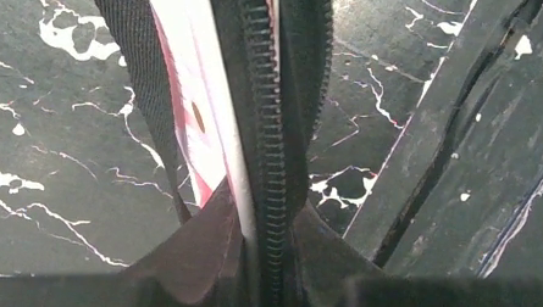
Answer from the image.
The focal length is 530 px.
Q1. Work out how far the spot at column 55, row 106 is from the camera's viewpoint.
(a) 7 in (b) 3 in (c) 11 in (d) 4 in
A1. c

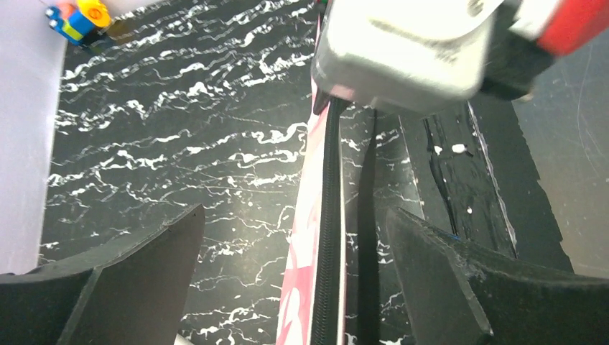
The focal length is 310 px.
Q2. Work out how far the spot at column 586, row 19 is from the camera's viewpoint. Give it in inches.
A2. 3 in

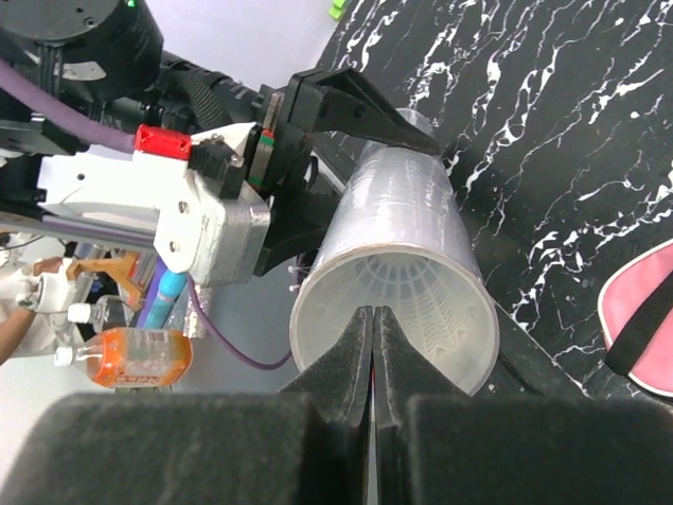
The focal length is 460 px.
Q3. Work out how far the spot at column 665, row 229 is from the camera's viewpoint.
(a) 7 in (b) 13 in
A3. b

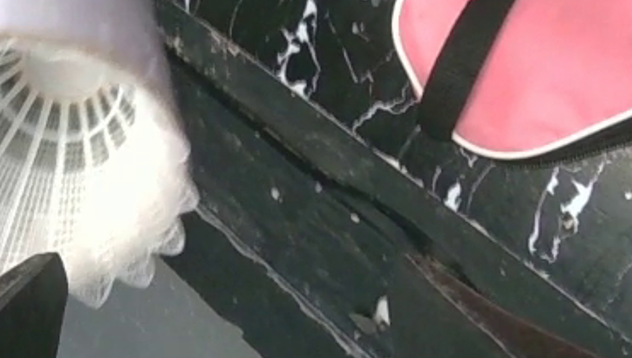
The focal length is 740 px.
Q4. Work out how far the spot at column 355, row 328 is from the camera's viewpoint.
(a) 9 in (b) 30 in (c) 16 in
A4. c

